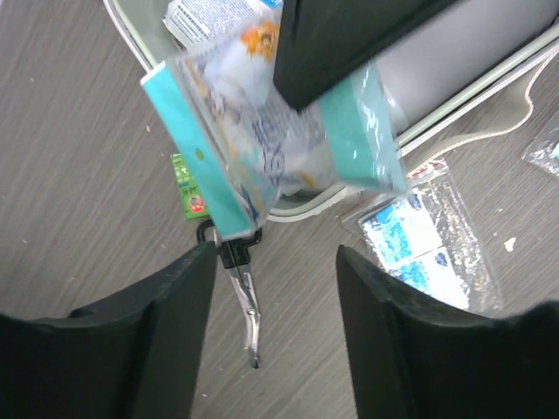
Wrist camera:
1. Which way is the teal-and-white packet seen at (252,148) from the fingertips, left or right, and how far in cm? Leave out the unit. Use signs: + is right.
-0.6
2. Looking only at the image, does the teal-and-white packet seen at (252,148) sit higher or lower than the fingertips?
higher
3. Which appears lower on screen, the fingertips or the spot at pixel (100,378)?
the spot at pixel (100,378)
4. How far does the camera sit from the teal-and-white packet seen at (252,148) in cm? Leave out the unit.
10.2
